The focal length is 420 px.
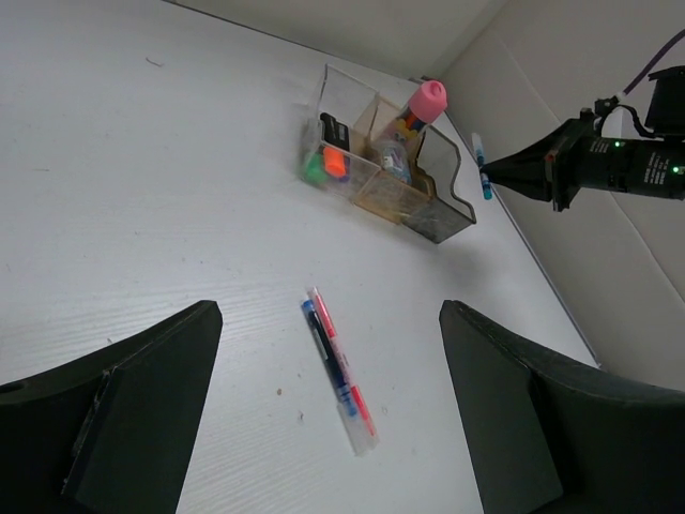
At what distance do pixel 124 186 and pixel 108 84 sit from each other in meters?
0.122

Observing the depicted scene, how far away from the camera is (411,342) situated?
1.482 ft

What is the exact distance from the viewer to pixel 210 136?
43.5cm

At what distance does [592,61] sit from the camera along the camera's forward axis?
0.694 metres

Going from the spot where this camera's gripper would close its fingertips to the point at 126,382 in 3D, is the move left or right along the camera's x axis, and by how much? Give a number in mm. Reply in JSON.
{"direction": "left", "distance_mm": 38}

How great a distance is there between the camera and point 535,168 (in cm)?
46.9

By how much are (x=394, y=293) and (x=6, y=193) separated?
35.8cm

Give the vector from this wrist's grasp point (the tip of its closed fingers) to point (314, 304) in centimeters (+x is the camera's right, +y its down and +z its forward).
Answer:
(-2.4, 2.3, 24.9)

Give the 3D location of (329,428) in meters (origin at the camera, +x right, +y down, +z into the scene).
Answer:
(-0.013, 0.136, 0.343)

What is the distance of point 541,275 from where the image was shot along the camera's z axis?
2.375 feet

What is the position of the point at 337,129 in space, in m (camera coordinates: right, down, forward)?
(-0.010, -0.170, 0.532)

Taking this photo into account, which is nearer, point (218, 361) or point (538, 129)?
point (218, 361)

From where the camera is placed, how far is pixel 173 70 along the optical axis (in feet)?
1.494

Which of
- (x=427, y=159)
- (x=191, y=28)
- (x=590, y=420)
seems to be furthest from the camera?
(x=427, y=159)

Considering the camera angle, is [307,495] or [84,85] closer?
[307,495]

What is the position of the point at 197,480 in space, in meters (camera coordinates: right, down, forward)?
(-0.096, 0.141, 0.270)

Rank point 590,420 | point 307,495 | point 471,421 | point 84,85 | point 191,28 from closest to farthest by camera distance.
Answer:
point 590,420, point 471,421, point 307,495, point 84,85, point 191,28

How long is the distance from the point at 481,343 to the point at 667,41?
75.6 centimetres

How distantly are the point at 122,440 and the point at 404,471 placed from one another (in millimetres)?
330

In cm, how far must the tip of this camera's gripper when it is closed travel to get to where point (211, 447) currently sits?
19.4

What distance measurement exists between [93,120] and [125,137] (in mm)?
28

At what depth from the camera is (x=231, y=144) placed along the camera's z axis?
0.448m

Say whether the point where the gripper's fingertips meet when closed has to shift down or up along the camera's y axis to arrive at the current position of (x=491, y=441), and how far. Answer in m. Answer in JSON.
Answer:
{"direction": "down", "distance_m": 0.028}

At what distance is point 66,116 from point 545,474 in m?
0.419

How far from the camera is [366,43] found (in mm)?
733

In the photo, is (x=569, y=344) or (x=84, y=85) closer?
(x=84, y=85)

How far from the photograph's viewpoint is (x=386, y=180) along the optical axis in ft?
1.589
